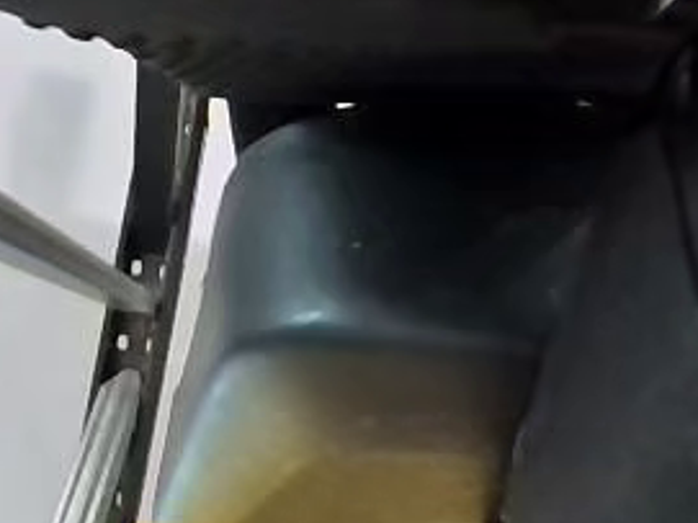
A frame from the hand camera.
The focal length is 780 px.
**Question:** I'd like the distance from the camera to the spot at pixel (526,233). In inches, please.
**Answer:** about 3.0 inches

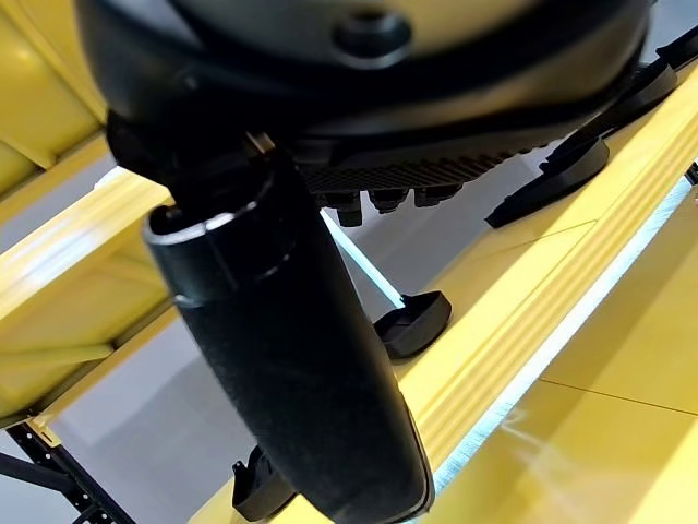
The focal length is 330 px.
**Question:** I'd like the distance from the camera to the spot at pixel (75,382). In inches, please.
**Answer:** about 26.2 inches

